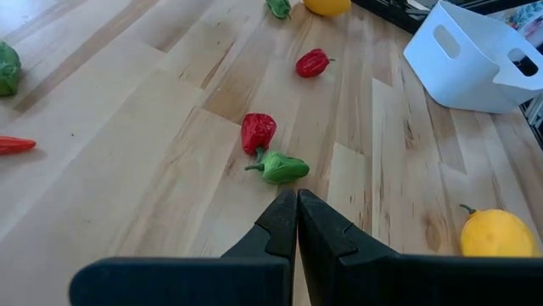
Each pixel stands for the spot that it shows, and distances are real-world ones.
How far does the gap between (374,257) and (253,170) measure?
166mm

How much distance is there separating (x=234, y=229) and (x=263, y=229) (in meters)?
0.124

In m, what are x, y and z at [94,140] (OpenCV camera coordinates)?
(-0.121, -0.010, 0.185)

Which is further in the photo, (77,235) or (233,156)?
(233,156)

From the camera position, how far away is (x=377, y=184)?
260 mm

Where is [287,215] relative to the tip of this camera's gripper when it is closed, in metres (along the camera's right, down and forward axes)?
(-0.006, -0.002, -0.031)

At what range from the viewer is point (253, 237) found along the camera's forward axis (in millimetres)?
66

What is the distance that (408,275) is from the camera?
0.115 ft

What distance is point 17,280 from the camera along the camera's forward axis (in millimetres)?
134

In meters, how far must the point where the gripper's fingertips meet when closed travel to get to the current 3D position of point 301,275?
0.100

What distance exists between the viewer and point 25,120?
0.576 feet

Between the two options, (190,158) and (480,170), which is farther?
(480,170)

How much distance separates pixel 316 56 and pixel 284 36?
0.217 feet

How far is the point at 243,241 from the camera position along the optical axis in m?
0.064

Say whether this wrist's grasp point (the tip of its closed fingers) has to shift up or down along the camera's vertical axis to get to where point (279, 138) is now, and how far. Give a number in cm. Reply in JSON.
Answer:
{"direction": "up", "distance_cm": 3.4}

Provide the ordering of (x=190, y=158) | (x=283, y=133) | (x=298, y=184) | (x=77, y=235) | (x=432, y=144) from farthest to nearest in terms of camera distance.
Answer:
(x=432, y=144), (x=283, y=133), (x=298, y=184), (x=190, y=158), (x=77, y=235)

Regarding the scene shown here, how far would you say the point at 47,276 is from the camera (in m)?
0.139

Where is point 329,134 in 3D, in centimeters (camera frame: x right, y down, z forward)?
(5.6, -2.1, 27.4)

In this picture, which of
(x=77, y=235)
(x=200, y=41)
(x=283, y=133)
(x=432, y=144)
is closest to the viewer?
(x=77, y=235)

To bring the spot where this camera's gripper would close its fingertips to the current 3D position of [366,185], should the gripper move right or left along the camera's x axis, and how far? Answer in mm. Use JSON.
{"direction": "right", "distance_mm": 77}

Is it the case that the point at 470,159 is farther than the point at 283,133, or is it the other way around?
the point at 470,159

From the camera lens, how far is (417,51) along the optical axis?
1.346 feet

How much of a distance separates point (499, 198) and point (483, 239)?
0.430 ft

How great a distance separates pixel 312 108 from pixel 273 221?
226 millimetres

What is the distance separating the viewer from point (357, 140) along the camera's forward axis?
28.4 centimetres

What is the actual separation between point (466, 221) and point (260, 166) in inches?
8.84

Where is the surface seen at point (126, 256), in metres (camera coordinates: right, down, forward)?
(-0.084, 0.058, 0.156)
